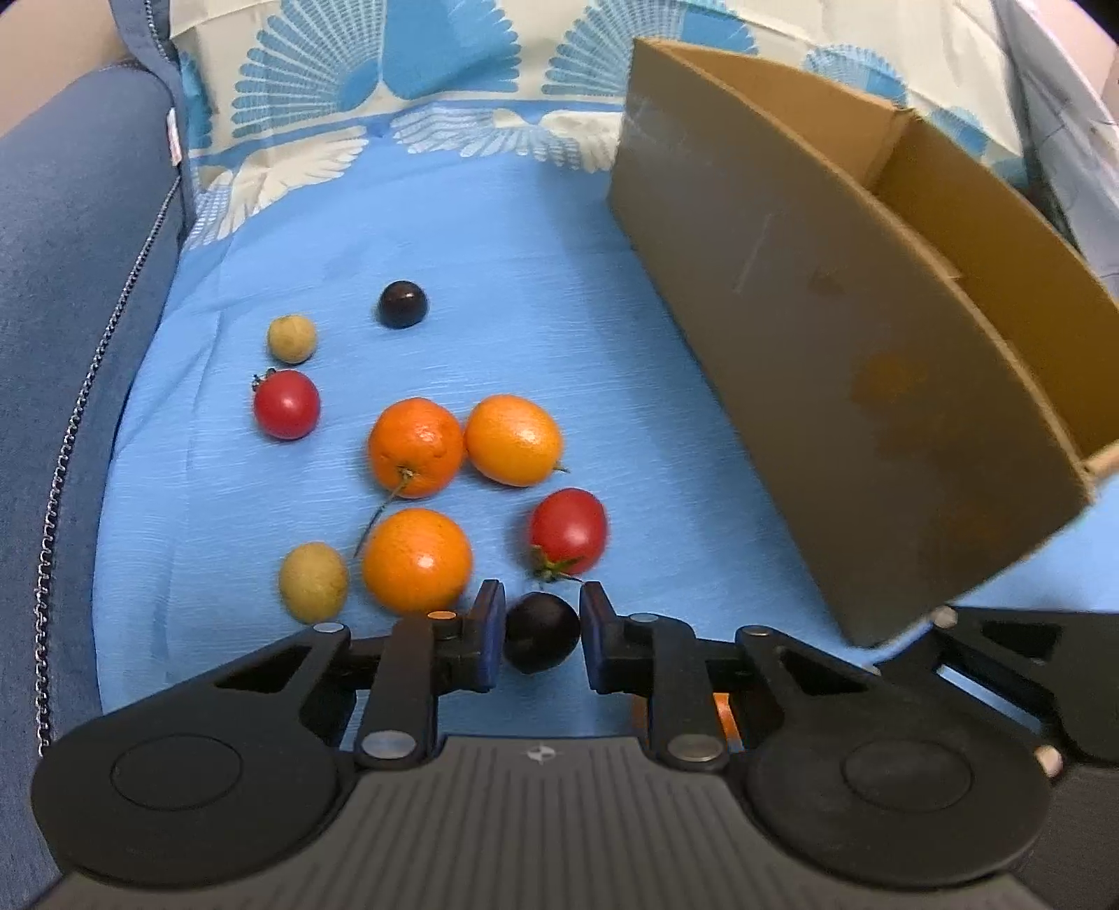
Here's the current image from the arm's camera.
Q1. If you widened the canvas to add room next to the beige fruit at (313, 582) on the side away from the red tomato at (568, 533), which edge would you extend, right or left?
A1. left

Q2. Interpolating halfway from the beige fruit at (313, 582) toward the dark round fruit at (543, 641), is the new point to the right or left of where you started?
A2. right

